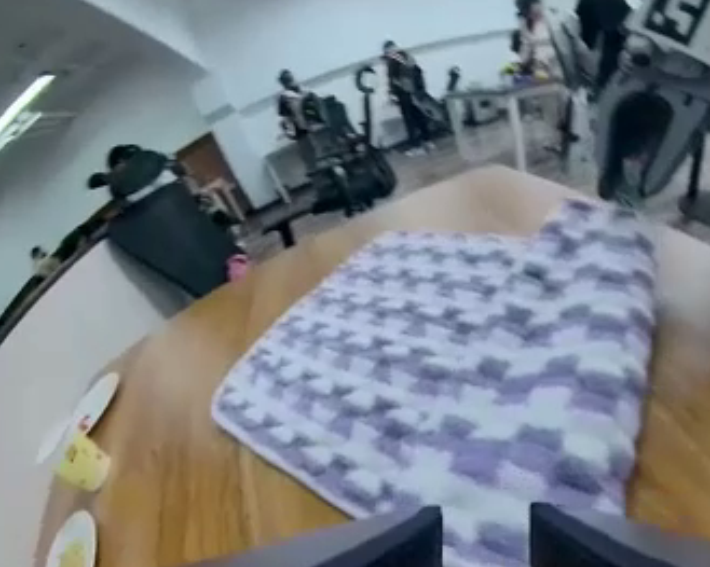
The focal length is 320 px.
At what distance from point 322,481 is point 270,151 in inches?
181.66

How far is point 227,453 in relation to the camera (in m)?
0.28

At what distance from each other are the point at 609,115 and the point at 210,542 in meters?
0.50

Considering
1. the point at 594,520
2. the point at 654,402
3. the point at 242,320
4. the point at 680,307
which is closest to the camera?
the point at 594,520

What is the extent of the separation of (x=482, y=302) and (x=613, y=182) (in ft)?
0.58

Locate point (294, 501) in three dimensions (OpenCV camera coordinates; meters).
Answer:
(-0.054, 0.151, 0.212)

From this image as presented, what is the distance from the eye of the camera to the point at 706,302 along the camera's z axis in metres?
0.17

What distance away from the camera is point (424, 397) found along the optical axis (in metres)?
0.23

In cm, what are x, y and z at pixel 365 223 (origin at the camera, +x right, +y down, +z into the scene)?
(1.7, -10.9, 61.2)

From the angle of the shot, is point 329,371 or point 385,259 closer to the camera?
point 329,371

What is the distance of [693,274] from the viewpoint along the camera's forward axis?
0.638 ft

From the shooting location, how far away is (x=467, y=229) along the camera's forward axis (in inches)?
16.87

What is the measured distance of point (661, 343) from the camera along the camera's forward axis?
0.16m

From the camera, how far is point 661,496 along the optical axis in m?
0.09

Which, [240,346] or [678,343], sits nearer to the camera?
[678,343]

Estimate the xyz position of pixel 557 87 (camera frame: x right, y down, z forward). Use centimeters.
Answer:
(133.0, -154.3, 196.4)

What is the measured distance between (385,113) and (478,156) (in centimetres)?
137.8

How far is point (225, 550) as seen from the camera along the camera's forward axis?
0.672 feet

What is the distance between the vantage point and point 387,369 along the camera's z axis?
10.70 inches

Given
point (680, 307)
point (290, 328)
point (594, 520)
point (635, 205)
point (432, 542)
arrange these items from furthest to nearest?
1. point (290, 328)
2. point (635, 205)
3. point (680, 307)
4. point (432, 542)
5. point (594, 520)

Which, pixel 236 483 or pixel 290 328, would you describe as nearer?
pixel 236 483

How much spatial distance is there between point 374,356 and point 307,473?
0.11 m

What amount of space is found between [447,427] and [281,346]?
233mm
